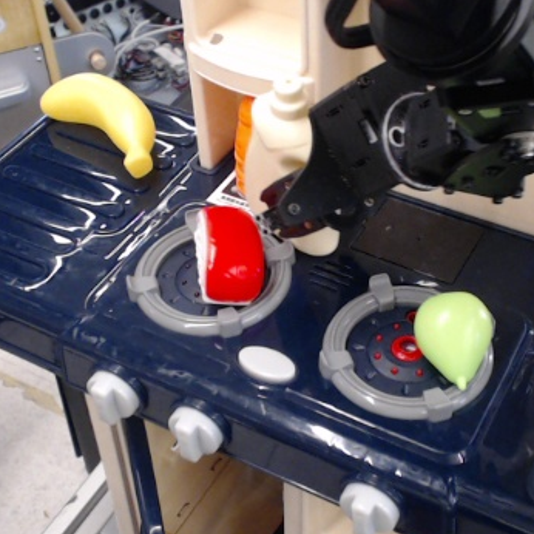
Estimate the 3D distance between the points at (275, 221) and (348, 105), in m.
0.06
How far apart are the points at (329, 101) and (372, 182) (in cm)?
3.9
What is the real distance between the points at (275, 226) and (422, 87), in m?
0.09
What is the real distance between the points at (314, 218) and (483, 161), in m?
0.09
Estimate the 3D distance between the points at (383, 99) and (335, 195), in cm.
5.2
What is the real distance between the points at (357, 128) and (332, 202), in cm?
3.6
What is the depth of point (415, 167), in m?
0.37
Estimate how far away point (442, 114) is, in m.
0.35
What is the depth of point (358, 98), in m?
0.38
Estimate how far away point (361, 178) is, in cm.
40.5
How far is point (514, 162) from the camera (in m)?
0.34
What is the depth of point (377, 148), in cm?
38.6
